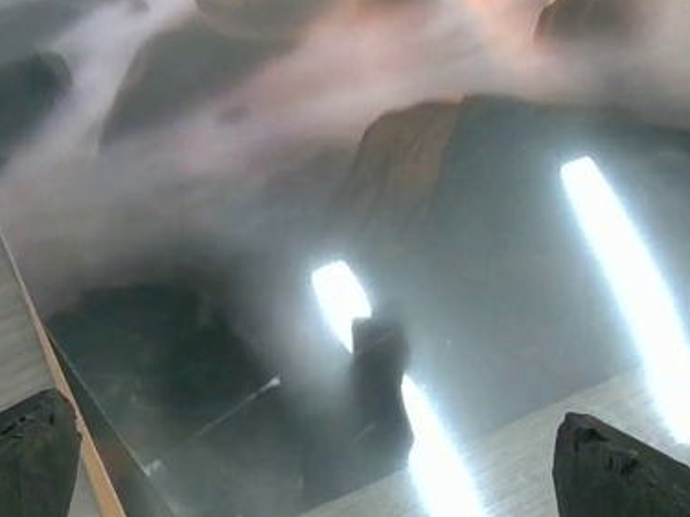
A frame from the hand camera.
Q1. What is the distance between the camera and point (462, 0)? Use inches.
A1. 10.1

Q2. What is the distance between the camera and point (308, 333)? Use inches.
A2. 9.7

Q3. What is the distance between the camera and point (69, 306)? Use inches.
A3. 9.5

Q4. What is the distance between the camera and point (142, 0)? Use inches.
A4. 9.8

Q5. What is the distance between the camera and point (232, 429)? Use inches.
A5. 9.5

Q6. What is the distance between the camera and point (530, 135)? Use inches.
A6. 10.1

